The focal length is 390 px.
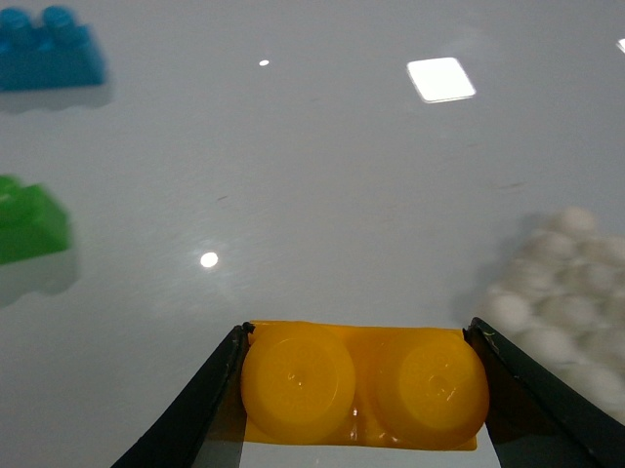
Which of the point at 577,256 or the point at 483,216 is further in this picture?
the point at 483,216

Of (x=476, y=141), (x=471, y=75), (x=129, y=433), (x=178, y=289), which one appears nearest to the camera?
(x=129, y=433)

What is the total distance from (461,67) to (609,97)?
0.501 feet

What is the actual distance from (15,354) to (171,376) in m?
0.099

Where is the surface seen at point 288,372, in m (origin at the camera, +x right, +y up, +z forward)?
(-0.005, -0.028, 0.083)

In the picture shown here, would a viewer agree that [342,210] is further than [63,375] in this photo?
Yes

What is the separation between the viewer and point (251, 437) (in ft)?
0.285

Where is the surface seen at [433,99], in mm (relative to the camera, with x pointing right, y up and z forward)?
(117, 136, 377)

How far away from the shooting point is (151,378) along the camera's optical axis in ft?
0.776

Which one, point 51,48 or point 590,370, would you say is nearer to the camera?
point 590,370

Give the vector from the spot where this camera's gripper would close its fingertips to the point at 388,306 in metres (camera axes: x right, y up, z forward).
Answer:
(0.044, -0.025, 0.168)

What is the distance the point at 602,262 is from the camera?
0.264m

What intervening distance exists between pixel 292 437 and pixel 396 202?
0.255m

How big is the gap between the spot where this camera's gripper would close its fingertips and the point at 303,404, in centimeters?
2.7

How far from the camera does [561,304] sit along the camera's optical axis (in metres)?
0.247

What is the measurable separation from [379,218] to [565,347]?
0.148 m

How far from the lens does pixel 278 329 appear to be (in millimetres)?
89

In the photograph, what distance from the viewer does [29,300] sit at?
0.256m

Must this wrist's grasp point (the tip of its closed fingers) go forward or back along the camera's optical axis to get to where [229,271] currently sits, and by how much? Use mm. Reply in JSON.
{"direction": "forward", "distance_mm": 173}

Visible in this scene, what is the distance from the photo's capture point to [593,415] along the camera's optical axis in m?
0.067

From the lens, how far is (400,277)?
28.1 centimetres

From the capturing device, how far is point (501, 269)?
28.6cm

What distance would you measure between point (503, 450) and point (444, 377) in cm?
2.0

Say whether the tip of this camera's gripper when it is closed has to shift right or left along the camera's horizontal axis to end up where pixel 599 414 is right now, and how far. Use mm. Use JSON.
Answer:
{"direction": "right", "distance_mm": 41}

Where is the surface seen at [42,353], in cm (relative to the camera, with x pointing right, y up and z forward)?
(-16.8, -7.1, 24.0)

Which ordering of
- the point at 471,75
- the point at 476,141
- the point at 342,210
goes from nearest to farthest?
the point at 342,210 → the point at 476,141 → the point at 471,75

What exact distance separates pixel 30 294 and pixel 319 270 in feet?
0.641
